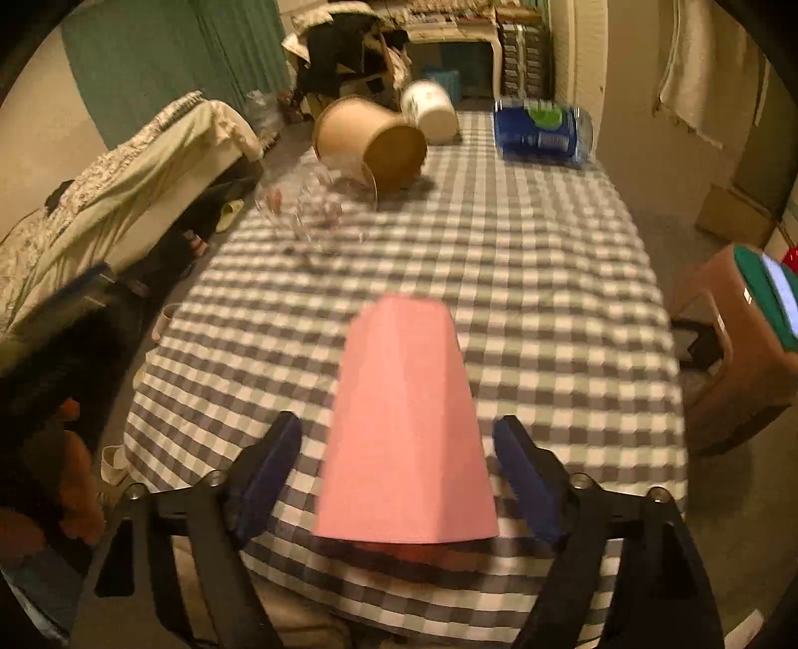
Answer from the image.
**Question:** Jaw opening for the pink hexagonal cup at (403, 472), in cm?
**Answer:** The width of the pink hexagonal cup at (403, 472) is 5.4 cm.

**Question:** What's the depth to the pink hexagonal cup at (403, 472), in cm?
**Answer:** The pink hexagonal cup at (403, 472) sits 8.7 cm from the camera.

